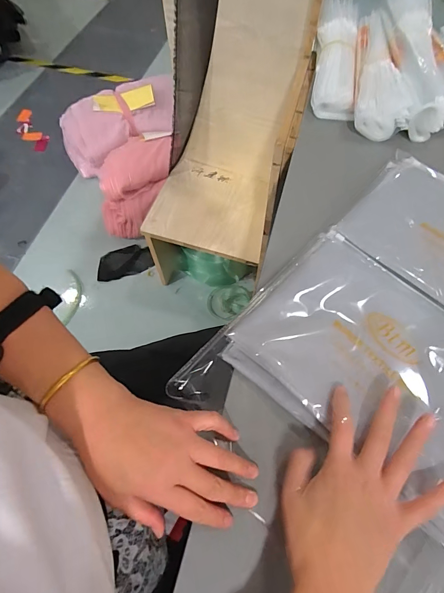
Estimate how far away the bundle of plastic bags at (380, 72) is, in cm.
62.2
